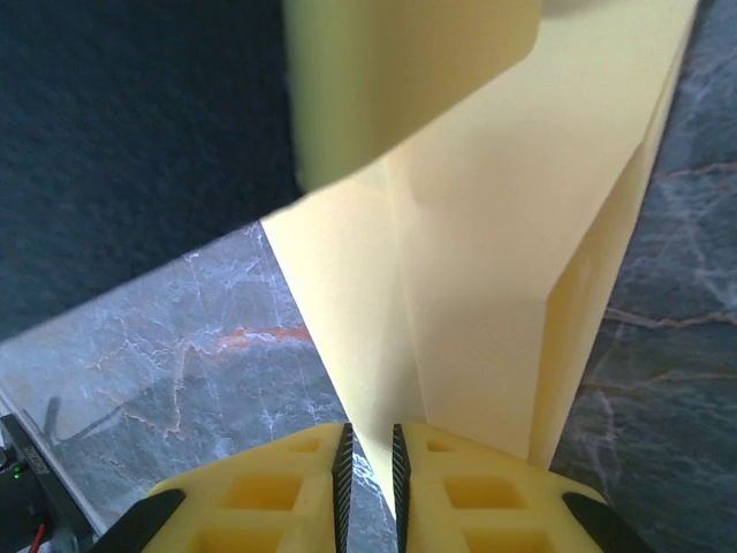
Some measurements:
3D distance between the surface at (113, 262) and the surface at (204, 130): 10 mm.
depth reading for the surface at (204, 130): 26 mm.
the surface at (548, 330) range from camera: 70 mm.
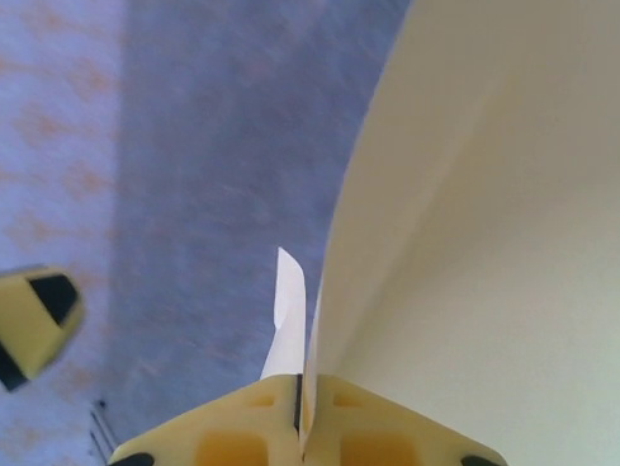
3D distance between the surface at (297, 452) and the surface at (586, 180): 117 mm.
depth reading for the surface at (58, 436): 711 mm.
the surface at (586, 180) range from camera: 139 mm.
